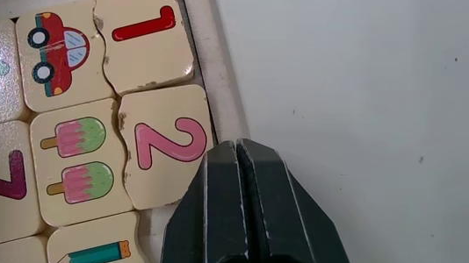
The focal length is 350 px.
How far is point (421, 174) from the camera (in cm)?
10.9
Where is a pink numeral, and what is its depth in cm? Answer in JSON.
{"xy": [147, 138], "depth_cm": 10.7}
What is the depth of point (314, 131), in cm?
11.2
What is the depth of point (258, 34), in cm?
11.8
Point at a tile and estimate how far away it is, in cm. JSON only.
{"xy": [140, 24], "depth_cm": 11.4}
